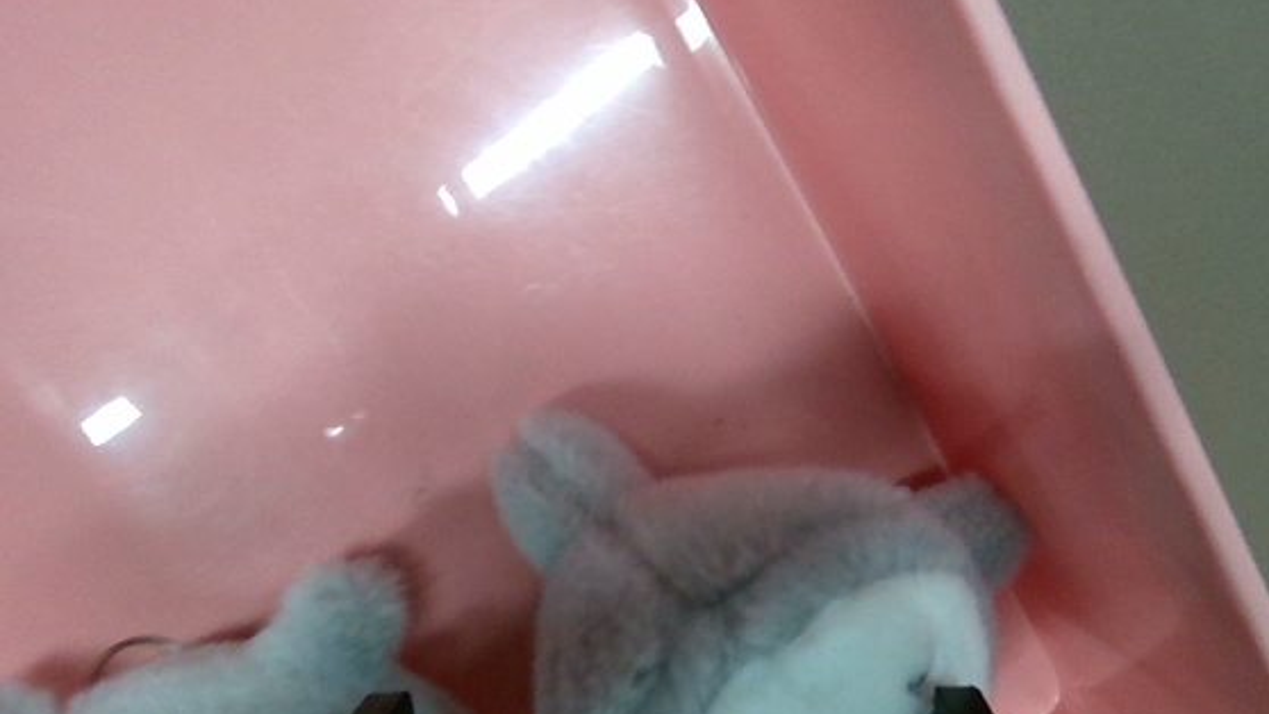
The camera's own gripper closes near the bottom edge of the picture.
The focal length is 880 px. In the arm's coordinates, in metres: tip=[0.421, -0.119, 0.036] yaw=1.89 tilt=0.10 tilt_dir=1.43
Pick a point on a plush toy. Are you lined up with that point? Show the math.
Plush toy: at (751, 633)
Going straight down, the gripper lands at: (674, 705)
Error right in the image ≈ 0.012 m
Error up in the image ≈ 0.024 m
Image right, in the arm's axes = (cos(yaw), sin(yaw)) = (cos(1.89), sin(1.89)) = (-0.314, 0.949)
Image up, in the arm's axes = (-sin(yaw), cos(yaw)) = (-0.949, -0.314)
Move = error right · image right + error up · image up = 0.012 · (-0.314, 0.949) + 0.024 · (-0.949, -0.314) = (-0.027, 0.004) m
New position = tip + move = (0.421, -0.119) + (-0.027, 0.004) = (0.394, -0.115) m
Distance to move = √((-0.027)² + 0.004²) = 0.027 m
Lined up (within 0.02 m)? 0.027 ≥ 0.02, so no
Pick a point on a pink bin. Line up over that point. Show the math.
Pink bin: at (412, 142)
Going straight down, the gripper lands at: (674, 705)
Error right in the image ≈ -0.050 m
Error up in the image ≈ 0.106 m
Image right, in the arm's axes = (cos(yaw), sin(yaw)) = (cos(1.89), sin(1.89)) = (-0.314, 0.949)
Image up, in the arm's axes = (-sin(yaw), cos(yaw)) = (-0.949, -0.314)
Move = error right · image right + error up · image up = -0.050 · (-0.314, 0.949) + 0.106 · (-0.949, -0.314) = (-0.085, -0.081) m
New position = tip + move = (0.421, -0.119) + (-0.085, -0.081) = (0.336, -0.200) m
Distance to move = √((-0.085)² + (-0.081)²) = 0.117 m
Lined up already (within 0.02 m)? 0.117 ≥ 0.02, so no
